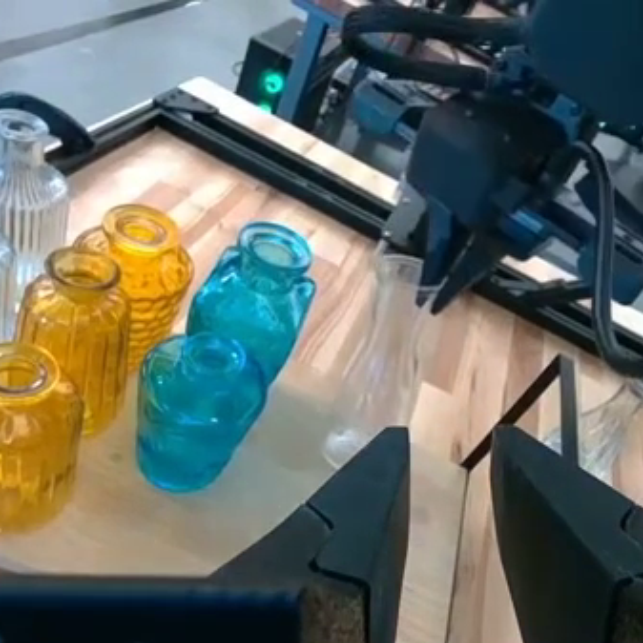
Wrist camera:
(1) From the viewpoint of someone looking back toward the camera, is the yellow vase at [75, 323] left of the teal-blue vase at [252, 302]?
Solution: No.
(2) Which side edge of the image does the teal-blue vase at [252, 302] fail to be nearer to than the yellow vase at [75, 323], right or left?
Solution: Left.
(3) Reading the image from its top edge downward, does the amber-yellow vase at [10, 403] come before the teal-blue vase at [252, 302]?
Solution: No.
